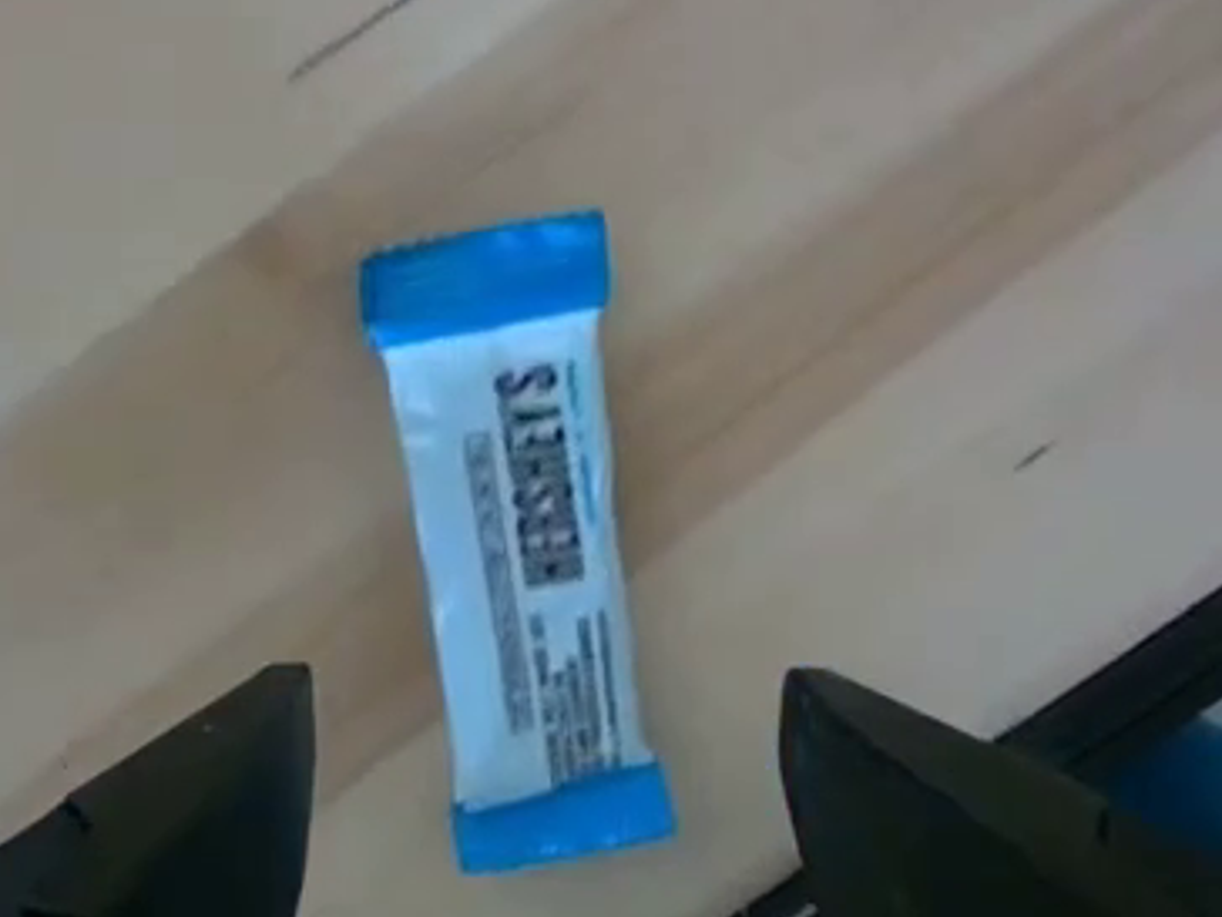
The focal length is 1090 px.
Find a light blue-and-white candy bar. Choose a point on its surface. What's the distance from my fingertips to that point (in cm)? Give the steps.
Where the fingertips would meet: pixel (553, 714), depth ≈ 11.0 cm
Light blue-and-white candy bar: pixel (528, 549), depth ≈ 15.2 cm
Forward = object depth − fingertip depth = 15.2 − 11.0 = 4.2 cm
Right of the fingertips ≈ 0.0 cm
Down from the fingertips ≈ -1.6 cm
Distance = √(forward² + right² + down²) = √(4.2² + 0.0² + (-1.6)²) = 4.5 cm
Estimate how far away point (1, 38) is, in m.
0.13
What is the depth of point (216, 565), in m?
0.16
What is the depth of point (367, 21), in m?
0.14
